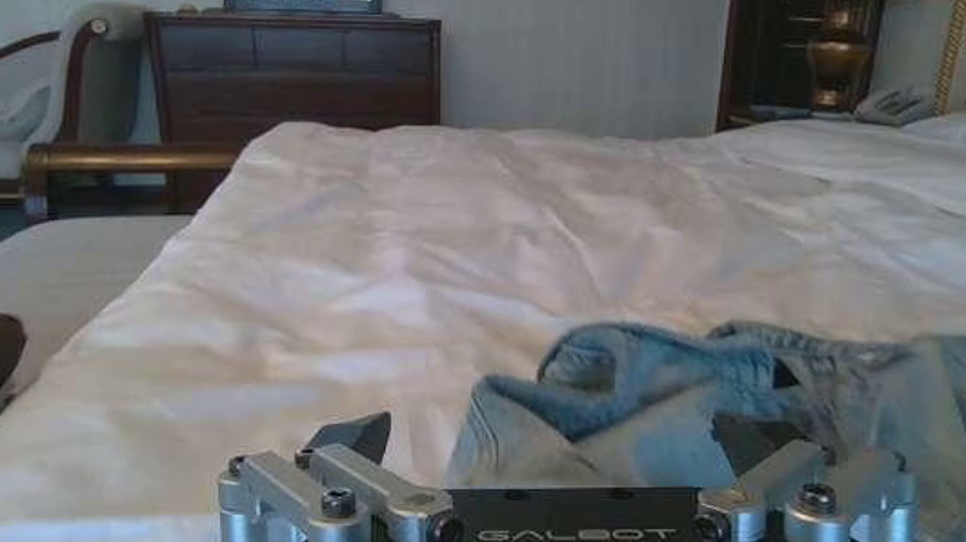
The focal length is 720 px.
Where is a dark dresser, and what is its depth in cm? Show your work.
Position in the image: (235, 75)
Edge pixels: (155, 77), (439, 77)
Apparent span = 439 - 155 = 284 px
Physical span: about 112.2 cm
Depth = focal length * physical span / apparent span = 720 * 112.2 / 284 = 284.5 cm
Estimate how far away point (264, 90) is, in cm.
291.7
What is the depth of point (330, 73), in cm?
295.2
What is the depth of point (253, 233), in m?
0.790
